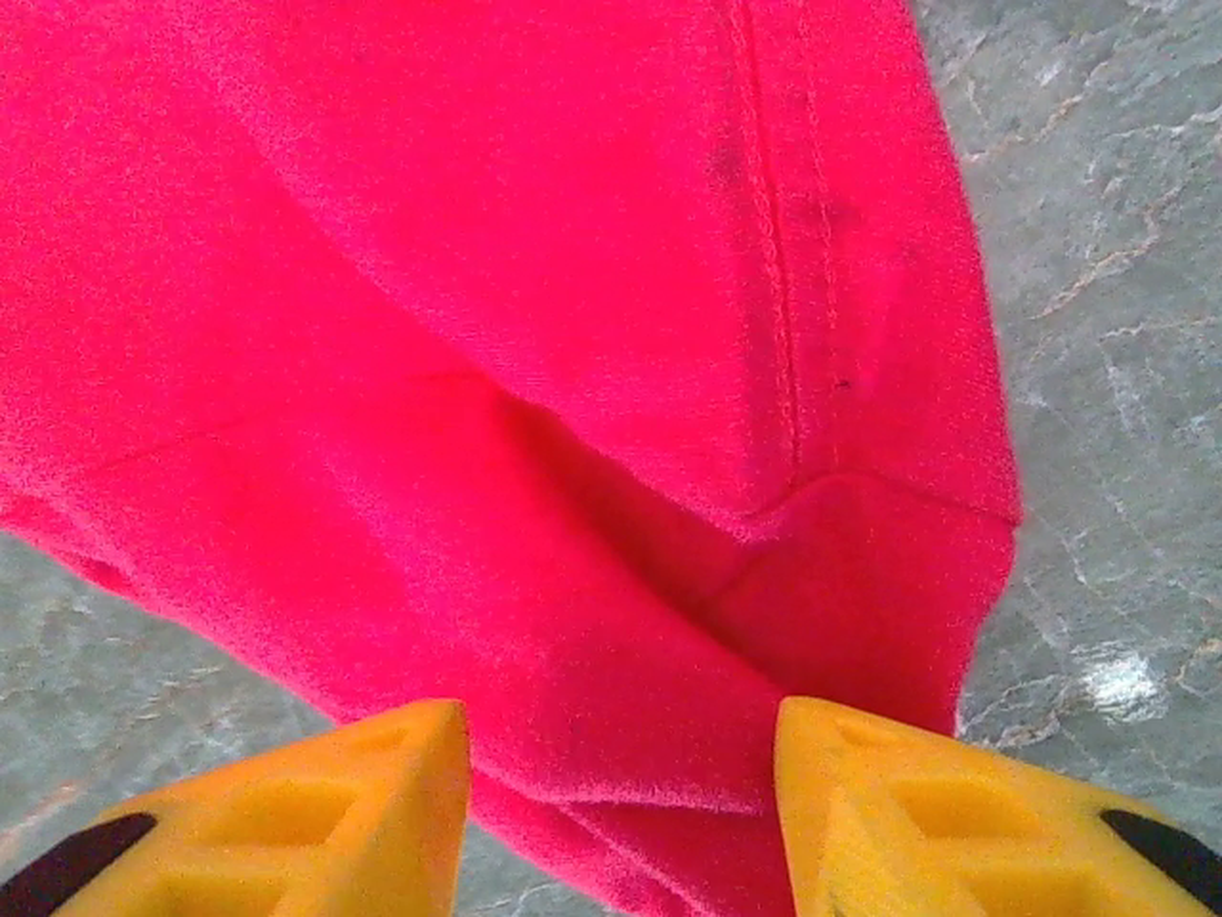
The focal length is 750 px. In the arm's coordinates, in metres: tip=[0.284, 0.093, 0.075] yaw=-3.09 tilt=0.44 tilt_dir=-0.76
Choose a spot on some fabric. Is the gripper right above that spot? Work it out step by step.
Fabric: at (291, 373)
Going straight down, the gripper lands at: (668, 660)
Error right in the image ≈ -0.072 m
Error up in the image ≈ 0.043 m
Image right, in the arm's axes = (cos(yaw), sin(yaw)) = (cos(-3.09), sin(-3.09)) = (-0.999, -0.052)
Image up, in the arm's axes = (-sin(yaw), cos(yaw)) = (0.052, -0.999)
Move = error right × image right + error up × image up = -0.072 × (-0.999, -0.052) + 0.043 × (0.052, -0.999) = (0.074, -0.039) m
Target = tip + move = (0.284, 0.093) + (0.074, -0.039) = (0.358, 0.054) m
Length of the move = √(0.074² + (-0.039)²) = 0.084 m
Lined up (within 0.02 m)? 0.084 ≥ 0.02, so no
